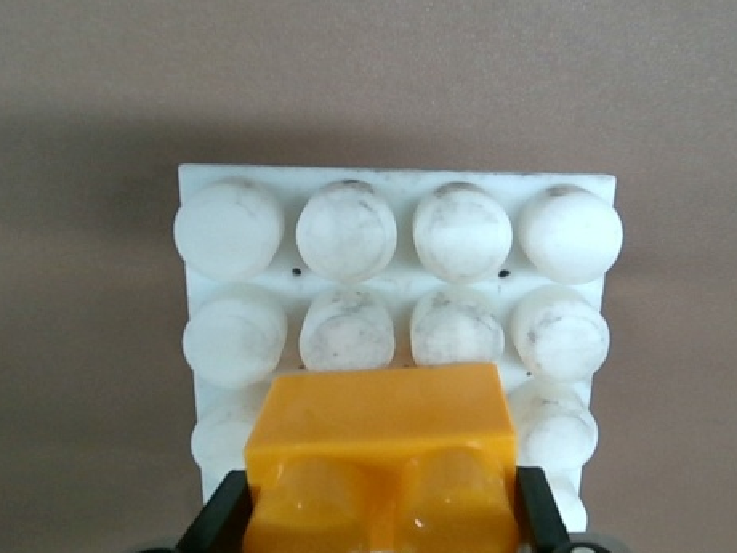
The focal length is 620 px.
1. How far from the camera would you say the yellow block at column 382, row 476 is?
Around 5.6 inches.
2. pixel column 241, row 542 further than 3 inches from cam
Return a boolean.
True
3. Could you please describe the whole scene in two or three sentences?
A shiny yellow-orange toy building brick with rounded studs is held between dark gripper fingers at the bottom of the view. Behind it is a white square base covered in rows of large rounded studs, some with dark smudges. The base rests on a plain brownish surface.
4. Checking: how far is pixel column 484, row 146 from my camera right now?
I'd say 7.2 inches.
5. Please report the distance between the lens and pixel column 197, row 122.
Close to 7.1 inches.
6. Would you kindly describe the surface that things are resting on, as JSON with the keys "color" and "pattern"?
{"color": "brown", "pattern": "plain"}
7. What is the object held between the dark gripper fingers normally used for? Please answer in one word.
Building
